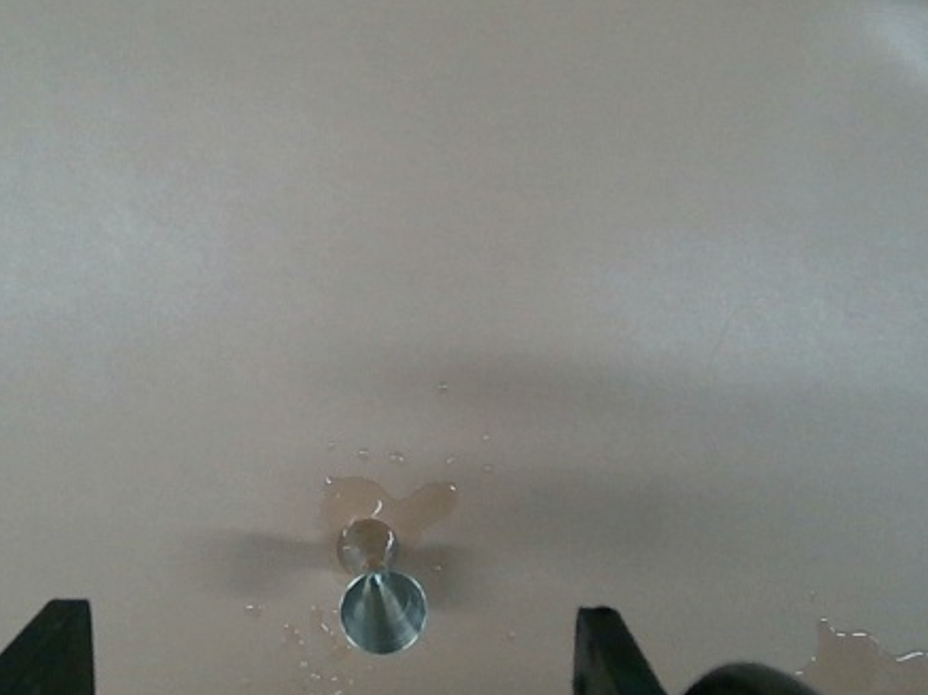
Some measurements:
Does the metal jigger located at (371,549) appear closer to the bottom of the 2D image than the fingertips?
No.
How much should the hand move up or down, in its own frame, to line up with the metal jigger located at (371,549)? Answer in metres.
Down: 0.118 metres.
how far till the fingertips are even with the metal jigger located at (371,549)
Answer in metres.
0.389 metres.
